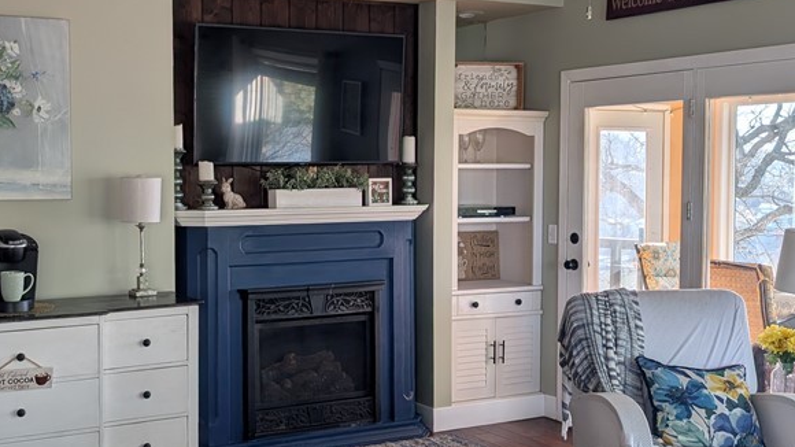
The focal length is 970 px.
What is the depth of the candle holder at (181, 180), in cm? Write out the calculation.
Edge pixels: (176, 150), (181, 210)
True span ≈ 31.5 cm
Span in pixels = √((181 - 176)² + (210 - 150)²) = 60 px
Depth = focal length · true span / span in pixels = 970 · 31.5 / 60 = 509.2 cm
